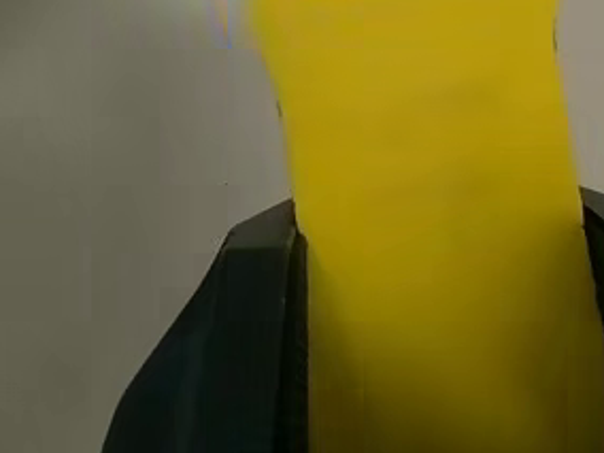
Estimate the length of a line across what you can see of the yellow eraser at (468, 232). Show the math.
True size ≈ 2.8 cm
Opposite edges: (308, 253), (581, 218)
Apparent size = √((581 - 308)² + (253 - 218)²) = 275 px
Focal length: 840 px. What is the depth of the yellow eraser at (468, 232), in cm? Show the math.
Distance from the camera = focal length · true size / apparent size = 840 · 2.8 / 275 = 8.6 cm
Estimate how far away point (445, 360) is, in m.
0.08
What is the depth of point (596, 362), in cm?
7.9
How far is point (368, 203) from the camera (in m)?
0.09
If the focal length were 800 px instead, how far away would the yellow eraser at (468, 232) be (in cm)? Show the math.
Distance from the camera = focal length · true size / apparent size = 800 · 2.8 / 275 = 8.1 cm
